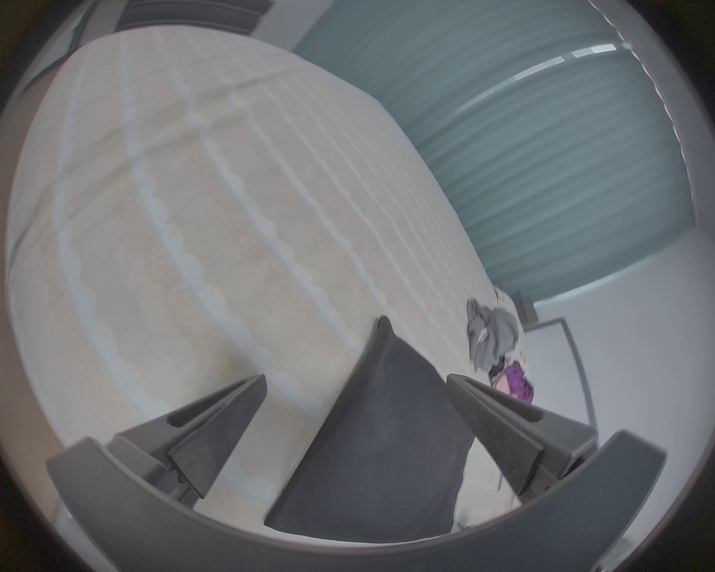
* **nearer of the surface at (297, 235) and the surface at (494, 205):** the surface at (297, 235)
* **measured depth of the surface at (331, 398):** 6.1 in
* **more distant: the surface at (309, 290) or the surface at (447, 258):** the surface at (447, 258)
